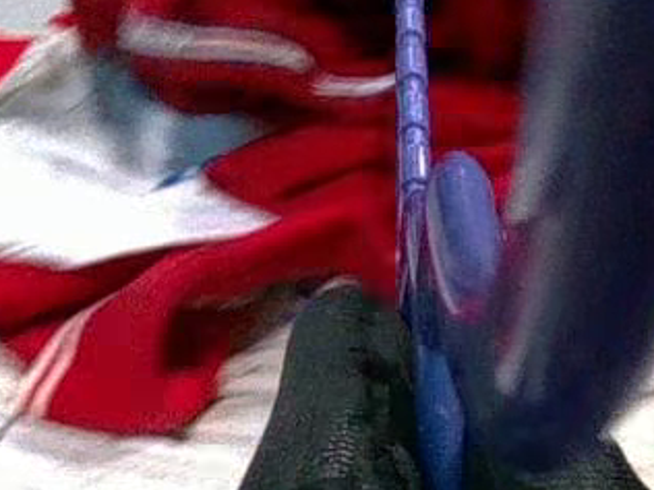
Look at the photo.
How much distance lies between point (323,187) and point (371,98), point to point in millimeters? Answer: 36 millimeters
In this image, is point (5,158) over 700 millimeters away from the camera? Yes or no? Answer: No
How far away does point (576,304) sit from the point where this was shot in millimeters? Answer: 68 millimeters
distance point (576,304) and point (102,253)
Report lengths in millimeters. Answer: 229 millimeters
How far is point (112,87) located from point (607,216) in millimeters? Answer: 355 millimeters
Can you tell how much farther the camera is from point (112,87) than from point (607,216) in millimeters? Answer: 326 millimeters
